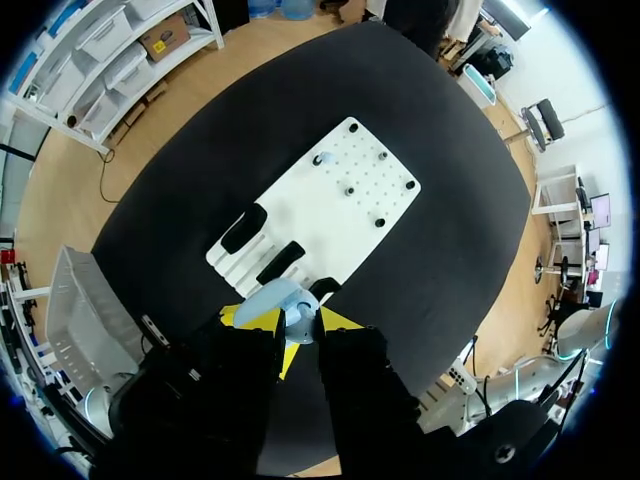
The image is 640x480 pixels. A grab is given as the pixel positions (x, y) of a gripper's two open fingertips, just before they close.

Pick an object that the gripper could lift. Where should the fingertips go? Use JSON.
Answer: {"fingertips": [[233, 217], [260, 243]]}

